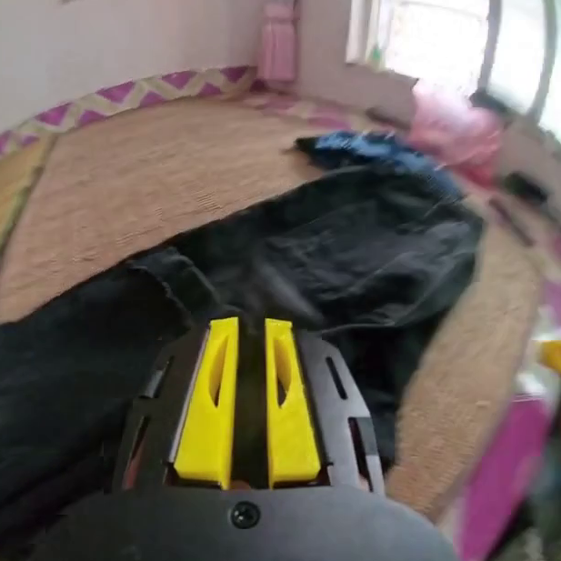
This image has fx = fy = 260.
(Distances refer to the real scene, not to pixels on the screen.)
1. Please estimate how far the point at (426, 463) lies from the point at (247, 269).
Approx. 17.1 inches
2. How much greater is the camera distance to the point at (421, 121) than to the point at (247, 269)?
Approx. 27.1 inches
3. I need to know: is the point at (426, 463) over 5 inches from the camera? Yes or no?
Yes
4. If I drew a straight line from the point at (374, 240) to the point at (250, 191), how long would it be?
Approx. 14.5 inches
5. the depth at the point at (374, 240)?
Approx. 21.1 inches
6. How far into the scene is the point at (82, 220), counting from the camera?
Approx. 22.7 inches
7. How far is it from the point at (82, 220) over to the point at (421, 121)?
Approx. 61.6 inches
8. Is the point at (250, 191) nearer the camera than the point at (271, 227), or is it the reverse?
The point at (271, 227)
